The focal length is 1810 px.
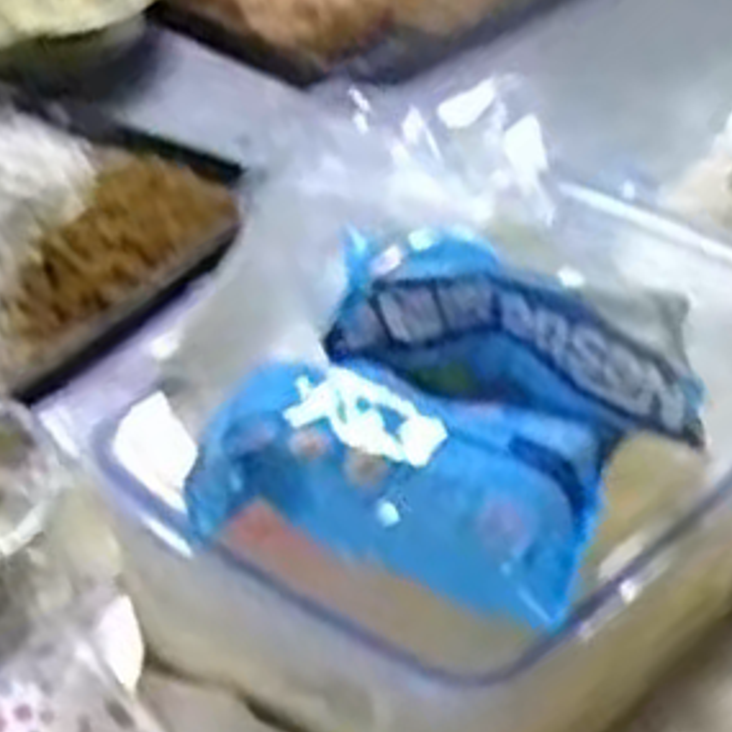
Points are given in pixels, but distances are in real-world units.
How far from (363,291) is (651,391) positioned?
0.505 ft

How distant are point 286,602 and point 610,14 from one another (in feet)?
3.147

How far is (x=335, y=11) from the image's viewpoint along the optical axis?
1.616m

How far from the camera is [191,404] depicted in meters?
1.034

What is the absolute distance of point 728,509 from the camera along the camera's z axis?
3.040 ft

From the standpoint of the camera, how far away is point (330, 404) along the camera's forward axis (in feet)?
2.898

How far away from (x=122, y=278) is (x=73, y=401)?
0.131 m

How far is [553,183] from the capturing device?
1100 millimetres

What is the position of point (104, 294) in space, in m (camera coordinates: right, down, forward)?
(-0.193, -0.053, 1.341)

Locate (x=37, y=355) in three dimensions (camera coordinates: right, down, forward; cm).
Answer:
(-22.9, -0.7, 127.0)

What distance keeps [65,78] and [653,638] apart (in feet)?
2.839

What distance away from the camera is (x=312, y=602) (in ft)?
2.865

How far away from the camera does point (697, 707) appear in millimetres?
1009

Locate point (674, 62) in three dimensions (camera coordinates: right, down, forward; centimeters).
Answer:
(27.8, -27.3, 164.1)

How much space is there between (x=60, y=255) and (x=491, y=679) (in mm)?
599

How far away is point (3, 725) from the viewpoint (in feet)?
3.073

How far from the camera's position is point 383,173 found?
1.076m

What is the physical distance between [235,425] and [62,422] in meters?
0.396
